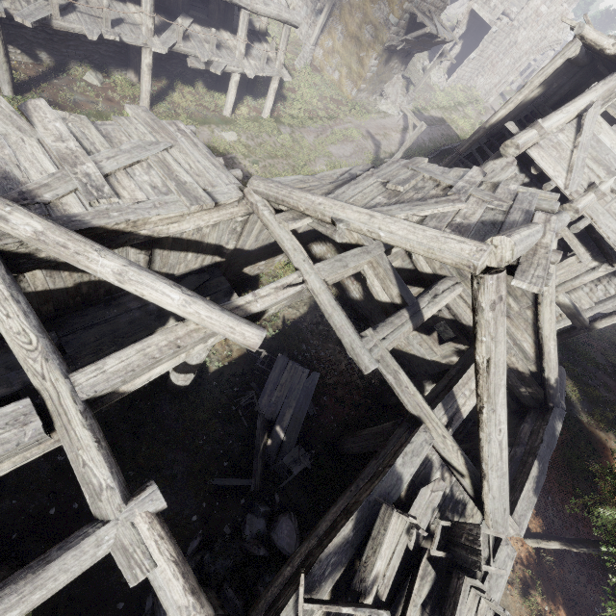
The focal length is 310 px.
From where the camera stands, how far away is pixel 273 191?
21.2 ft

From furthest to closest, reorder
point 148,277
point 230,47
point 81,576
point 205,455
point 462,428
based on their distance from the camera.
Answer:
1. point 230,47
2. point 462,428
3. point 205,455
4. point 81,576
5. point 148,277

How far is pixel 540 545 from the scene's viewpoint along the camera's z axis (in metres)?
9.03

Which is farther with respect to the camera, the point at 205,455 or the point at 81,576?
the point at 205,455

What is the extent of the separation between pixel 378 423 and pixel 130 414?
24.6 feet

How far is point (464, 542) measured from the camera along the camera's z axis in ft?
16.6

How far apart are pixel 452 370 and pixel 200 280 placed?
715 cm

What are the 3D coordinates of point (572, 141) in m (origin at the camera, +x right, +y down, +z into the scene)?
(8.17, -5.16, 9.52)

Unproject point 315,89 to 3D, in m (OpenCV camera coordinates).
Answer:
(0.53, -16.09, 22.73)

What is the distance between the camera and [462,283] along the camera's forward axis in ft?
30.3

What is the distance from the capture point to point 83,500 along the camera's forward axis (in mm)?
6746

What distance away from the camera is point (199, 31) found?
14.2 meters

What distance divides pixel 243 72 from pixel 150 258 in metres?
13.5

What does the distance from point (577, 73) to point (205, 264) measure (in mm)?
19513

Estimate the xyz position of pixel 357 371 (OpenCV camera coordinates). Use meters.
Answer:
(1.85, 2.35, 11.50)

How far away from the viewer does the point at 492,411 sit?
4930 millimetres

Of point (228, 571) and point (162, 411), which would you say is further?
point (162, 411)

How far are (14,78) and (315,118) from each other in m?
15.2

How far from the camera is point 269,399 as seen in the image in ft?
30.0

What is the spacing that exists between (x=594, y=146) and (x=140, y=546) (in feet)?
48.0

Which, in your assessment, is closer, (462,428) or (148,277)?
(148,277)

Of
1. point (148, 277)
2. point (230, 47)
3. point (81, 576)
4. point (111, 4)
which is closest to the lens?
point (148, 277)

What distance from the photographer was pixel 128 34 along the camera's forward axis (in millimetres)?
11633
